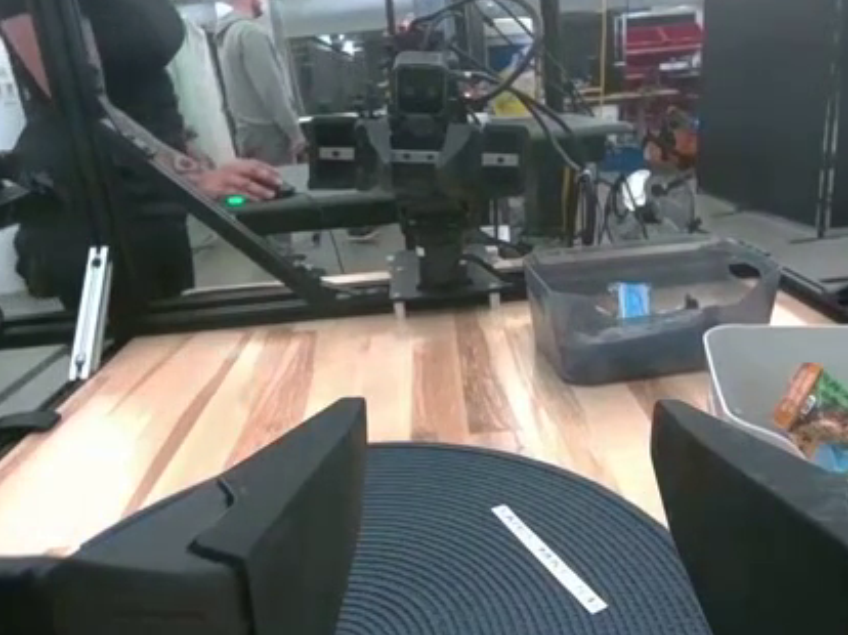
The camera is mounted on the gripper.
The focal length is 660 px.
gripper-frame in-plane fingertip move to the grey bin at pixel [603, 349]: right: 11.2 cm, down: 16.1 cm
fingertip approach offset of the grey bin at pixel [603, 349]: 39.2 cm
